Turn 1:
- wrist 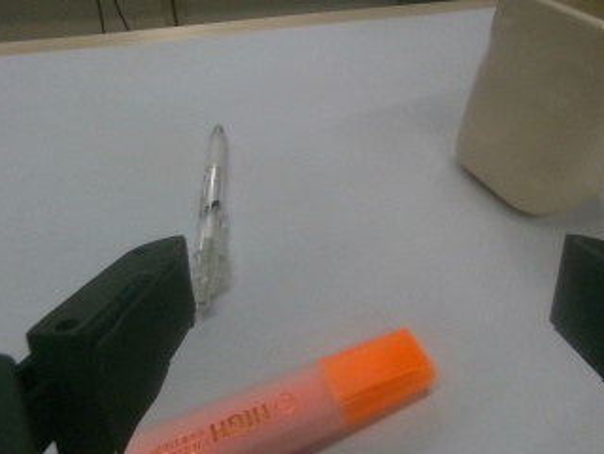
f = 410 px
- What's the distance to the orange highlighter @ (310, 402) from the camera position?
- 0.141 meters.
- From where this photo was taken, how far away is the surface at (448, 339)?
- It's roughly 0.176 meters from the lens.
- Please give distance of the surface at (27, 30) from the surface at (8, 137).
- About 1.264 meters, straight-line.
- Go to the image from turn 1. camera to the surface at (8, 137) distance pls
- Approximately 0.276 meters.
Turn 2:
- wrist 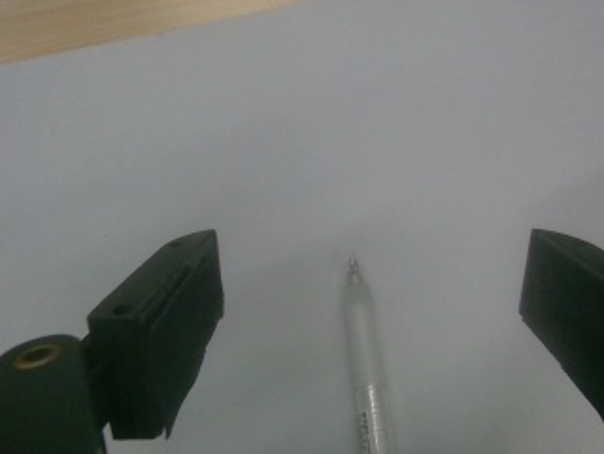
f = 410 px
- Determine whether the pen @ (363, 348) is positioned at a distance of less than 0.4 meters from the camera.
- yes
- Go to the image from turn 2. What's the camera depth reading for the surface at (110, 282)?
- That's 0.172 meters.
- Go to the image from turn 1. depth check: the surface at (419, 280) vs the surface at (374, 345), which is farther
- I'd go with the surface at (419, 280).
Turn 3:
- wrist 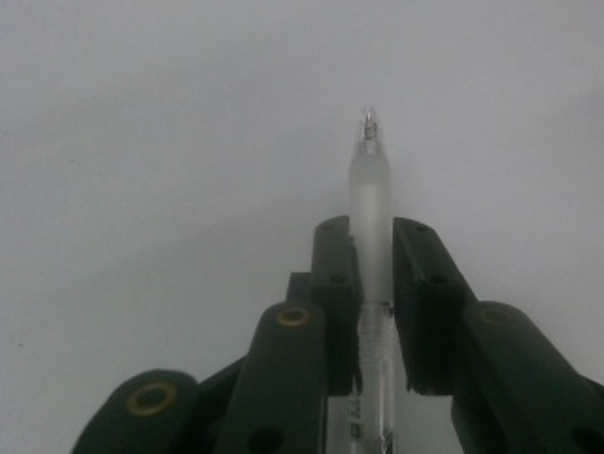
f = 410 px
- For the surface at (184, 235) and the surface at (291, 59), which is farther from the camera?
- It's the surface at (291, 59).
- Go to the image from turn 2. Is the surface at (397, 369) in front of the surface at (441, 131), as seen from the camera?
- yes
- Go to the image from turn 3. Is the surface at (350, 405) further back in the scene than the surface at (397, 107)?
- no
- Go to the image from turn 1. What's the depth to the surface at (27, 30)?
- Around 1.255 meters.
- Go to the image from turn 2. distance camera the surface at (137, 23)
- It's 0.284 meters away.
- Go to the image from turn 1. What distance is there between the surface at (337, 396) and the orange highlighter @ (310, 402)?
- Straight line: 0.010 meters.
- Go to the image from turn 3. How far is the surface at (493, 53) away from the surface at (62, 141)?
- Approximately 0.168 meters.
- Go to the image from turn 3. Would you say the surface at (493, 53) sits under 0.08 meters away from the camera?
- no
